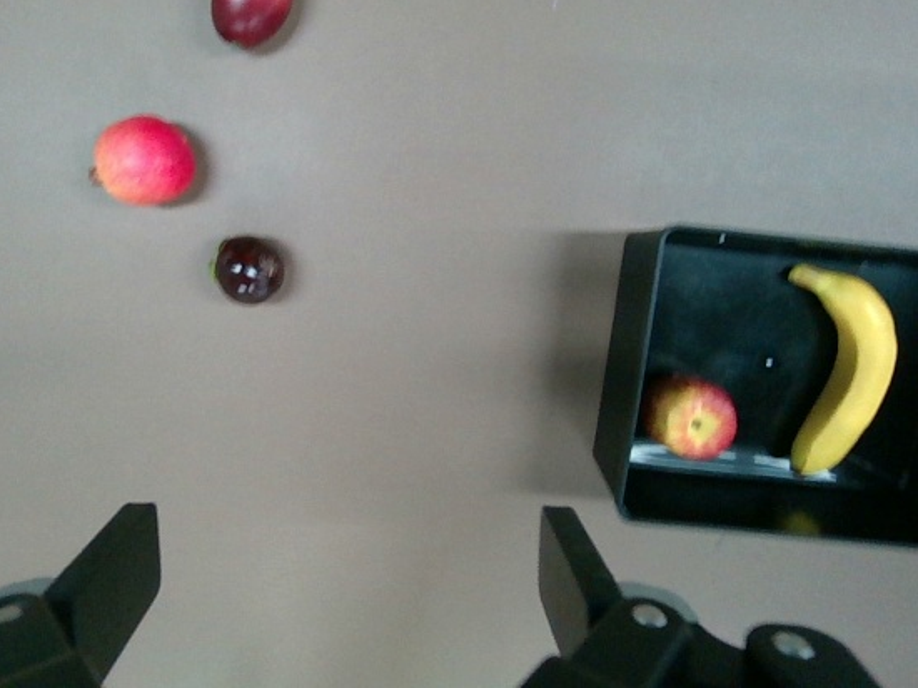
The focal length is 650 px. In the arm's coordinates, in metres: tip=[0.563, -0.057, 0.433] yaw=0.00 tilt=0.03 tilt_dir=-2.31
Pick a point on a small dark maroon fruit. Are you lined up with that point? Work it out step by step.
Small dark maroon fruit: pixel (247, 269)
Spot straight below the gripper: (387, 310)
Gap right in the image ≈ -0.115 m
Gap up in the image ≈ 0.044 m
Image right, in the arm's axes = (cos(yaw), sin(yaw)) = (cos(0.00), sin(0.00)) = (1.000, 0.000)
Image up, in the arm's axes = (-sin(yaw), cos(yaw)) = (0.000, 1.000)
Move = gap right × image right + gap up × image up = -0.115 × (1.000, 0.000) + 0.044 × (0.000, 1.000) = (-0.115, 0.044) m
Goal = tip + move = (0.563, -0.057) + (-0.115, 0.044) = (0.448, -0.013) m
Length of the move = √((-0.115)² + 0.044²) = 0.123 m
Lined up (within 0.02 m)? 0.123 ≥ 0.02, so no
